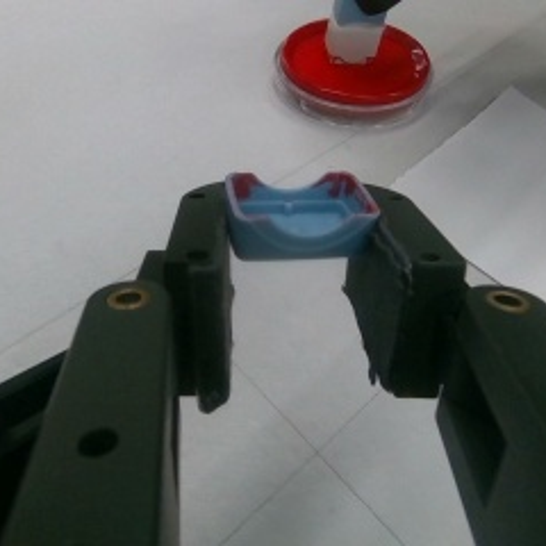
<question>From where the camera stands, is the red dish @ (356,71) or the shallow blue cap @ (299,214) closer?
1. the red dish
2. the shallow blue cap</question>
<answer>2</answer>
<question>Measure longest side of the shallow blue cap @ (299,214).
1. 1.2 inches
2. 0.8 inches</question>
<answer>1</answer>
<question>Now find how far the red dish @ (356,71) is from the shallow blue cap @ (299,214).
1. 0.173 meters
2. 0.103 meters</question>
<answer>1</answer>
